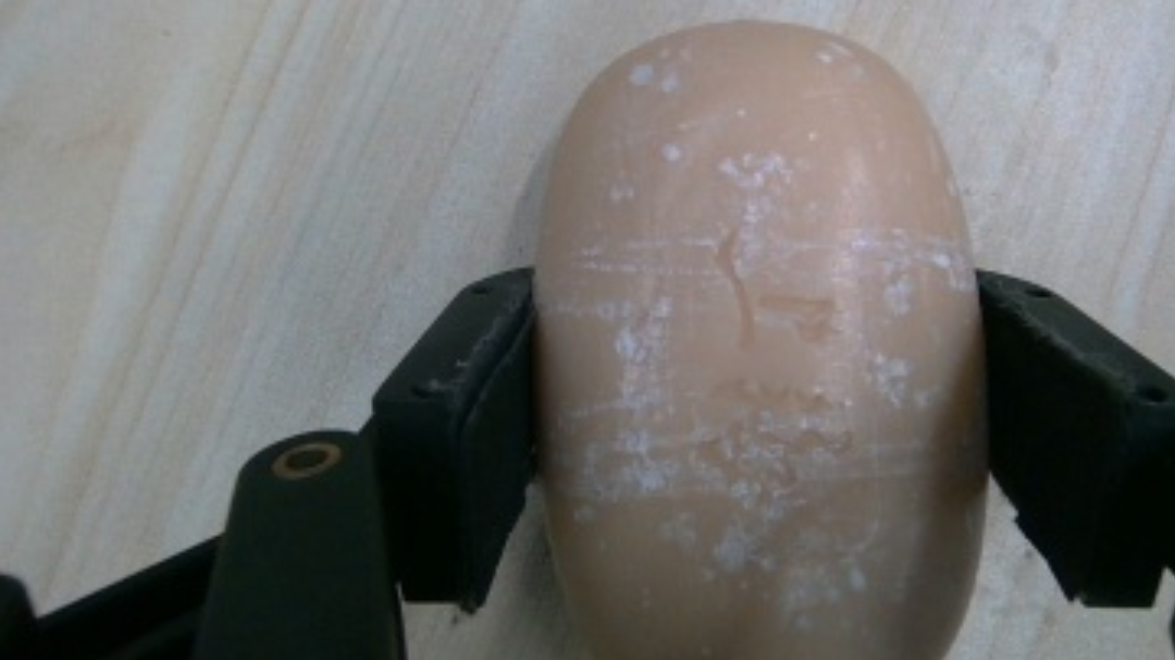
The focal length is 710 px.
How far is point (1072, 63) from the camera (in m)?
0.114
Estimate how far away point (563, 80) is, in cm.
11.3
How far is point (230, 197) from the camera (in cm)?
11.0
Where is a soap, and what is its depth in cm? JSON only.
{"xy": [755, 357], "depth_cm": 7.2}
